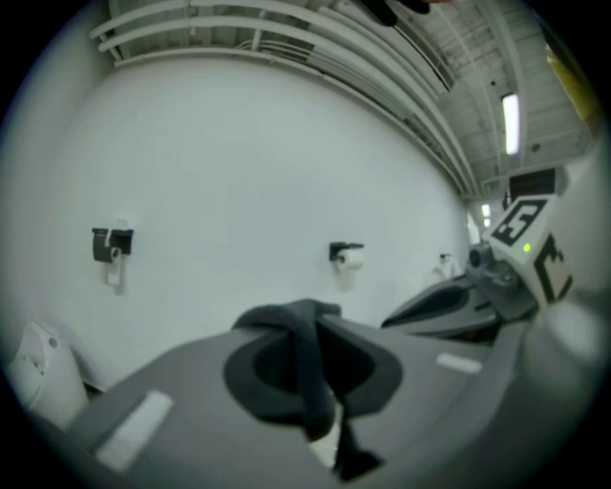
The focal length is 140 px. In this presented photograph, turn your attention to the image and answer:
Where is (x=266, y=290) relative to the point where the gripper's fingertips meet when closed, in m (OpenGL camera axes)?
(-0.184, -0.152, -0.503)

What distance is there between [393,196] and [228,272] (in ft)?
4.10

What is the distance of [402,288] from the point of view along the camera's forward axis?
102.2 cm

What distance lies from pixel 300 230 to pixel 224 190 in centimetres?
39.2

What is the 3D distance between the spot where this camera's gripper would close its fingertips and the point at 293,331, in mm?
32

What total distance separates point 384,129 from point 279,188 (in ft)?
4.40

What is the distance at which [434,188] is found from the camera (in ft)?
4.95

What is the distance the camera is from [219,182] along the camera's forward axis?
1.798 ft

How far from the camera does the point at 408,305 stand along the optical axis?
0.13m

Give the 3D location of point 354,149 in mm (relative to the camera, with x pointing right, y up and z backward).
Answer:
(346, 683, -890)

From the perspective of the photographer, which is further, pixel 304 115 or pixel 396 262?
pixel 396 262

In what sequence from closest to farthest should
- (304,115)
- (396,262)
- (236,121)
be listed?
(236,121) → (304,115) → (396,262)

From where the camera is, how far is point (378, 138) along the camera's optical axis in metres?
1.03

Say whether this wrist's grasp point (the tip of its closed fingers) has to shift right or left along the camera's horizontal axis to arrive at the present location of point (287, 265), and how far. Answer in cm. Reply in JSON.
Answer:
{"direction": "left", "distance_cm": 9.4}

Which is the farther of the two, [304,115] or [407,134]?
[407,134]

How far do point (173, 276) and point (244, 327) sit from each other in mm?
634

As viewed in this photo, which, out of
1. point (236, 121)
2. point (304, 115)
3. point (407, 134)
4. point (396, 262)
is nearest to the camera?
point (236, 121)

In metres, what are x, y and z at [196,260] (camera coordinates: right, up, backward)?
(-0.449, -0.063, -0.501)

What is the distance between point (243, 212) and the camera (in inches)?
23.23

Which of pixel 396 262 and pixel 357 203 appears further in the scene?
pixel 396 262

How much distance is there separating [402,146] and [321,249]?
1542 millimetres

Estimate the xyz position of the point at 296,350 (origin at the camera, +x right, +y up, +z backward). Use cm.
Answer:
(-0.7, -7.1, -8.3)

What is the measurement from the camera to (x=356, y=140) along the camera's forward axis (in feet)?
2.98

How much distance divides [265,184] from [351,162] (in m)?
0.61

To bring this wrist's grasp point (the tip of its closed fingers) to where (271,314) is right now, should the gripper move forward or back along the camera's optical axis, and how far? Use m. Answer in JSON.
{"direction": "back", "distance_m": 0.026}

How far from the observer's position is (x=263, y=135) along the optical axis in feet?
2.08

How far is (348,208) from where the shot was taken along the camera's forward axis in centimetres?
82.4
